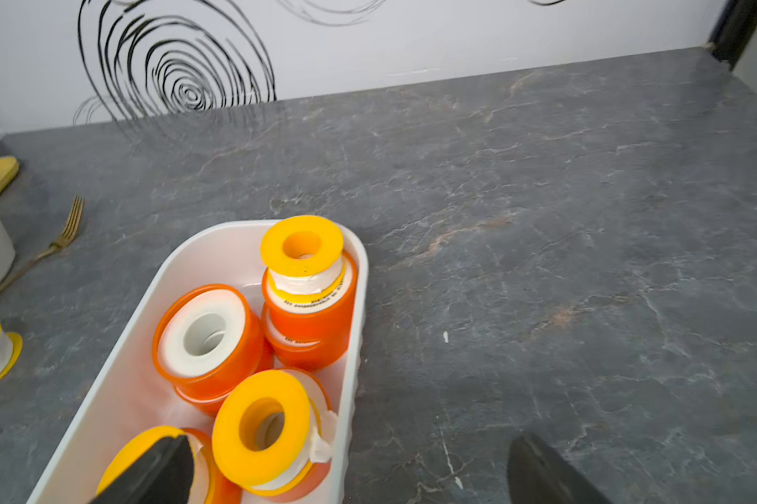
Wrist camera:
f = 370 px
### If the image were flipped left-to-right, on which side of the gold fork at <62, 241> would the yellow spool at <302, 244> be, right or left?
Left

### In the camera's view, which way would the yellow spool at <302, 244> need to slide to line up with the gold fork at <62, 241>: right or left?
Left

### Using a depth slice that isolates whichever of the yellow spool at <302, 244> and the gold fork at <62, 241> is nearer, would the slice exclude the gold fork at <62, 241>?
Yes

